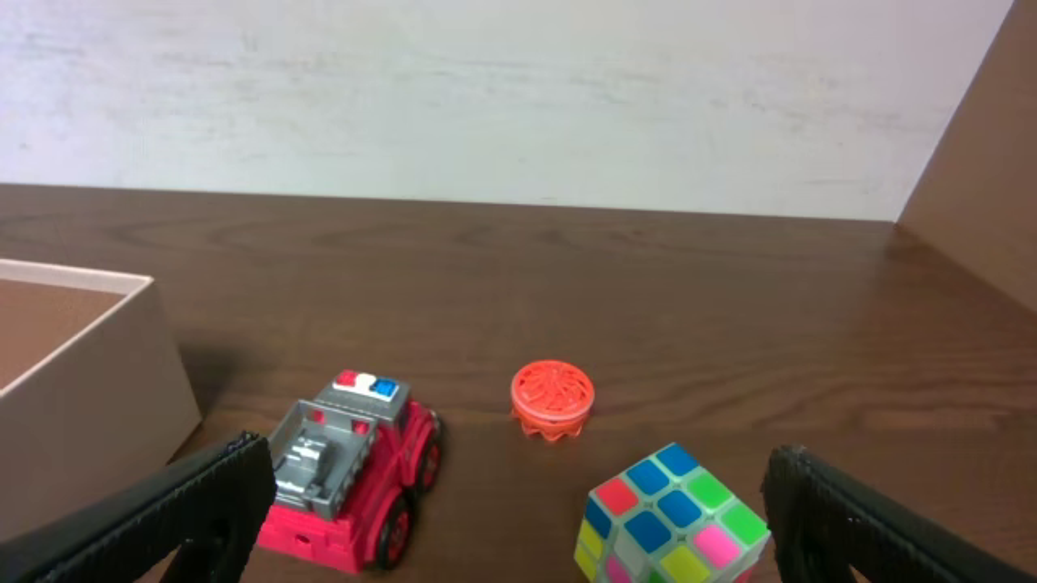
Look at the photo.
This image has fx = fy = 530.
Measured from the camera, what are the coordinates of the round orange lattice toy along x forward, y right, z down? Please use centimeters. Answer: (32.7, 2.5, 6.2)
